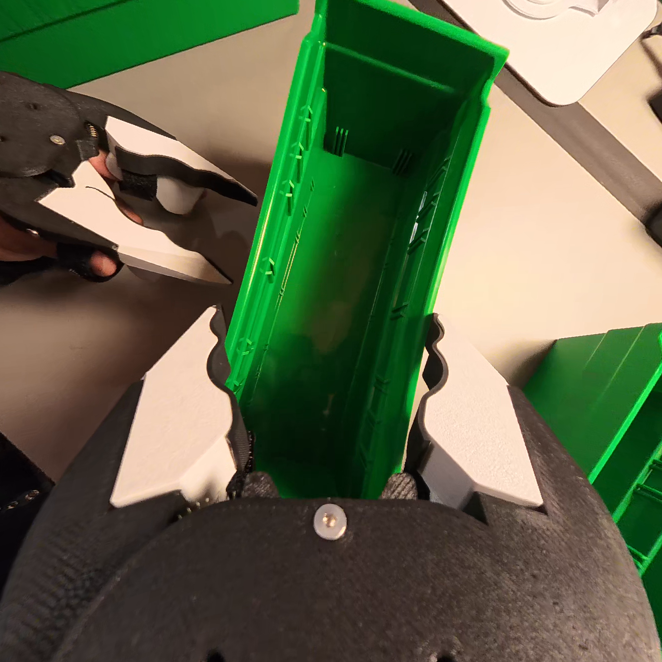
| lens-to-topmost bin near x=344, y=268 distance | 223mm |
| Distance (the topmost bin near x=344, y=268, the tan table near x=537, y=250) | 204mm |
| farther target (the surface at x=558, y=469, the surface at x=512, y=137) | the surface at x=512, y=137 |
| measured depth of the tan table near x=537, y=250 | 276mm |
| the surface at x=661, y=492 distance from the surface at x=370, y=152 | 339mm |
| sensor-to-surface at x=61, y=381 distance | 252mm |
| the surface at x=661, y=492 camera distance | 205mm |
